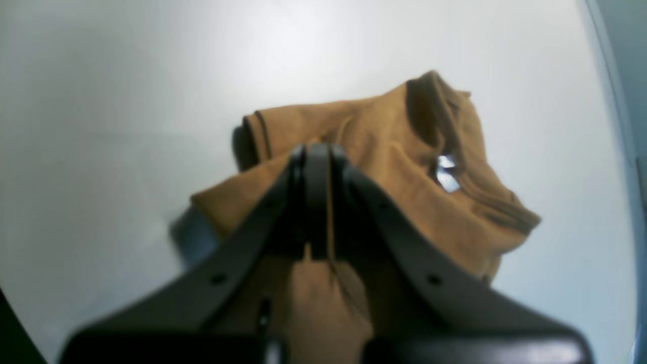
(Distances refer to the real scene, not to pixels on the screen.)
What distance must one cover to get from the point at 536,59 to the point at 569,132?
0.111 metres

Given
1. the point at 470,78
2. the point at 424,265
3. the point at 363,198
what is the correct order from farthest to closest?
the point at 470,78
the point at 363,198
the point at 424,265

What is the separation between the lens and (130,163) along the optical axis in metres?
0.140

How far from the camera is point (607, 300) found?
398 mm

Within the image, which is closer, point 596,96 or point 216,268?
point 216,268

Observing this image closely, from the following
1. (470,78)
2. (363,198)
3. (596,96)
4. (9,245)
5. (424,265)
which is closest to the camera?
(424,265)

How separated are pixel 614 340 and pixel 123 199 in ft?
2.096

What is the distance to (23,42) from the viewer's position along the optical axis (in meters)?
0.123

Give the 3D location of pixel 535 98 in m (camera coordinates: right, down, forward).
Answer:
(0.248, -0.099, 0.323)

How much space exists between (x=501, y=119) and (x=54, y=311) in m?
0.372

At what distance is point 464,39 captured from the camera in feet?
0.882

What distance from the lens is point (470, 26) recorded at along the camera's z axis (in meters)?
0.274

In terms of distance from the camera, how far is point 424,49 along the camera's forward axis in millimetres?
244

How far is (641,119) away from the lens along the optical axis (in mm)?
472

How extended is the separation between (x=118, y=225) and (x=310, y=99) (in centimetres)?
13.2

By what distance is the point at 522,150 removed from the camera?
0.306 metres

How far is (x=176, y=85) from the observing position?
15.2 cm

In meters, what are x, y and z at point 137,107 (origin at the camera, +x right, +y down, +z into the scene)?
(-0.097, -0.039, 0.143)

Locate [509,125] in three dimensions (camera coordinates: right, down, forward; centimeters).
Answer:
(19.8, -6.1, 29.6)

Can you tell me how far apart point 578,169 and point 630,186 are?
204mm

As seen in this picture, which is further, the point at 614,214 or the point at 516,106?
the point at 614,214

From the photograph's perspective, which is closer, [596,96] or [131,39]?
[131,39]

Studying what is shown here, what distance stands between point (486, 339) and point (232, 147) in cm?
15.4
